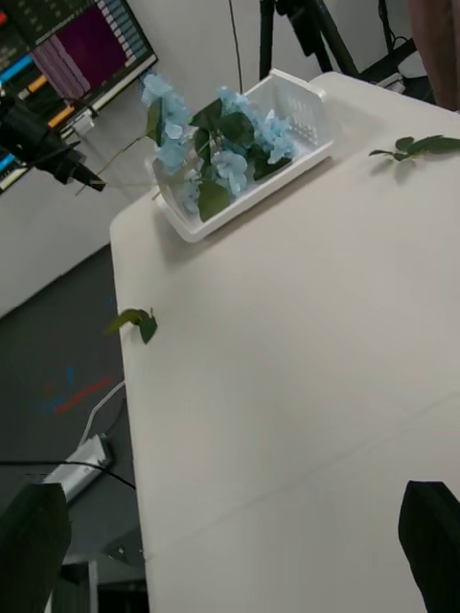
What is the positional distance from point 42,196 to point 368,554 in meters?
2.522

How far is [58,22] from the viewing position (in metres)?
1.623

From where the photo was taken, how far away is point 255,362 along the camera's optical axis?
534 mm

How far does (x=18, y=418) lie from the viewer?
2.023m

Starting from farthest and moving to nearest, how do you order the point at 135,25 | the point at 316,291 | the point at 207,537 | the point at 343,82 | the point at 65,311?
the point at 65,311, the point at 135,25, the point at 343,82, the point at 316,291, the point at 207,537

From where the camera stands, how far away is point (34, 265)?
2619 mm

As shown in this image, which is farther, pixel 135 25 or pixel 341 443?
pixel 135 25

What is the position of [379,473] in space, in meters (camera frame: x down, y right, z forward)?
(0.168, 0.155, 0.378)

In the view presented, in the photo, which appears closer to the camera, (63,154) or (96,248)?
(63,154)

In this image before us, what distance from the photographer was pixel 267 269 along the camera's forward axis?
0.638 m

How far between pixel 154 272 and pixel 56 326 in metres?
1.852

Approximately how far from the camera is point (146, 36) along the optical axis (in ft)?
6.108

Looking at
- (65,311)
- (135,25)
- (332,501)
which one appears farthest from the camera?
(65,311)

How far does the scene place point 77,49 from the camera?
169.9 cm

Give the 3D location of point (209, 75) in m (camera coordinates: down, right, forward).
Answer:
(-1.345, -0.091, 2.156)

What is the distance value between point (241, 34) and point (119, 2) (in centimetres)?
68.4

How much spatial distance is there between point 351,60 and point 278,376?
3.441 feet

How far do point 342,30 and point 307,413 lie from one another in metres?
2.623

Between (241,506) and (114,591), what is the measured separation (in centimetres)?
45.3

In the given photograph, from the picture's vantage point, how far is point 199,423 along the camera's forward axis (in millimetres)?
518

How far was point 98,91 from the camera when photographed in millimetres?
1810

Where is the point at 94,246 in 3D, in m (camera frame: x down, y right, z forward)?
(-0.435, -0.927, 2.667)

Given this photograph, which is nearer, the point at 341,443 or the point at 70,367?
the point at 341,443
